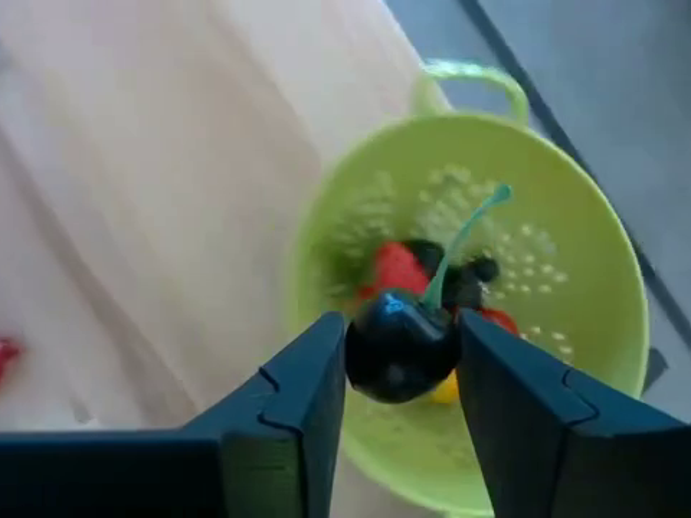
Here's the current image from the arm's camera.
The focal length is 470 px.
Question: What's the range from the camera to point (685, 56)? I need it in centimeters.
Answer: About 191.4 centimeters from the camera.

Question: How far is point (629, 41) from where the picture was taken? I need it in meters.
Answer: 1.835 meters or so.

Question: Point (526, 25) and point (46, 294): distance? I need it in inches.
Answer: Roughly 72.8 inches in a straight line.

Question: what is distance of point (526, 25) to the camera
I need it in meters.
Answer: It's 1.693 meters away.

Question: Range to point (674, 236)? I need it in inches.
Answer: Point (674, 236) sits about 65.6 inches away.

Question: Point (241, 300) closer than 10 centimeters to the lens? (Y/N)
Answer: N.

